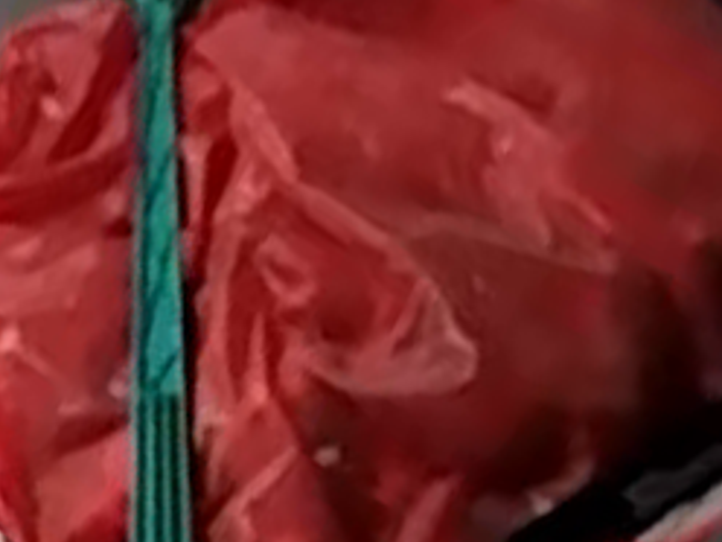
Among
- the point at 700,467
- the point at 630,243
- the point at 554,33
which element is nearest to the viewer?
the point at 700,467

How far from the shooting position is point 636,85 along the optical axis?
86.1cm

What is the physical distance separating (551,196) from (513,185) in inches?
0.69

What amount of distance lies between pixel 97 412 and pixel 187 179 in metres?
0.141

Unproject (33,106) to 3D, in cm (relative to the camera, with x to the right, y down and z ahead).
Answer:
(-14.1, -7.1, 94.9)

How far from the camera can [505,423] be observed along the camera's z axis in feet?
2.381

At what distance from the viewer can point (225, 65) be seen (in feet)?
3.029

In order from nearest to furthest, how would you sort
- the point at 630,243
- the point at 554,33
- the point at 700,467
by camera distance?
the point at 700,467 < the point at 630,243 < the point at 554,33

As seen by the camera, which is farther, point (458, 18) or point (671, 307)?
point (458, 18)

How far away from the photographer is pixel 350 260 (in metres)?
0.780

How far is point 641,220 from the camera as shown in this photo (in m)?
0.761

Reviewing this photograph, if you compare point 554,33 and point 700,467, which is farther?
point 554,33

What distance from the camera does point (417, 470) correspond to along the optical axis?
73.1cm

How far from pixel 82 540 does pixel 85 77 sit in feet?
0.914

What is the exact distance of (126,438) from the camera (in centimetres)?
74.4

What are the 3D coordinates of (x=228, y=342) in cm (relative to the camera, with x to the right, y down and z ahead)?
(-4.7, 2.5, 78.2)

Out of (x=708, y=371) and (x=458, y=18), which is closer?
(x=708, y=371)

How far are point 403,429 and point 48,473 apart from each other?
0.126 m

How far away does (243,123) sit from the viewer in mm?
878

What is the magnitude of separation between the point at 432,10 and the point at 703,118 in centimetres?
20.7

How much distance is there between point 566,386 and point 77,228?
0.243m

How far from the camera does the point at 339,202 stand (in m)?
0.799

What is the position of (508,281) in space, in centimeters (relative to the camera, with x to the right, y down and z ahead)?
(4.8, 0.3, 74.1)
